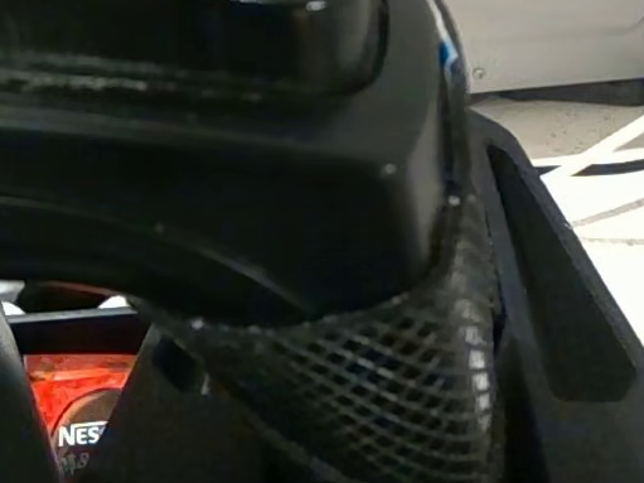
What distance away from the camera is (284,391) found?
62 mm

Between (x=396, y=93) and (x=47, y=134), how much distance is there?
0.024 m

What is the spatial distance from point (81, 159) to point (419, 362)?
0.028 meters

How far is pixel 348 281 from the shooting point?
5.7 centimetres

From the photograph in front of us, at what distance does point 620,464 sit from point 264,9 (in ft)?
0.158

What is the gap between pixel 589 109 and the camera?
54.2cm

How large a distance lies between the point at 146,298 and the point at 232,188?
0.011 metres

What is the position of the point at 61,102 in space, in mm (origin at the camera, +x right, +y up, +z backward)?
(-17, 9, -52)

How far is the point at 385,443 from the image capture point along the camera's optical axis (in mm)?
65

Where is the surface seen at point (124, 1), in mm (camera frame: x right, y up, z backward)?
(-13, 15, -50)

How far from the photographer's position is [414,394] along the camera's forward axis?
0.062 m

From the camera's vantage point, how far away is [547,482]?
69 millimetres

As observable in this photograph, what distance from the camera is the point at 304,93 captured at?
0.181 feet

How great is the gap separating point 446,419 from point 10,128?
0.038 metres

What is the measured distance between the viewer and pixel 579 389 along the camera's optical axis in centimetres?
7.8

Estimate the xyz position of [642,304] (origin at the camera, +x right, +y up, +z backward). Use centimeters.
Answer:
(16.8, -3.3, -43.4)

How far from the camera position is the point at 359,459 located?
65 millimetres

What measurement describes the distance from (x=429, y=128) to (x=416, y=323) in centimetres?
1.4
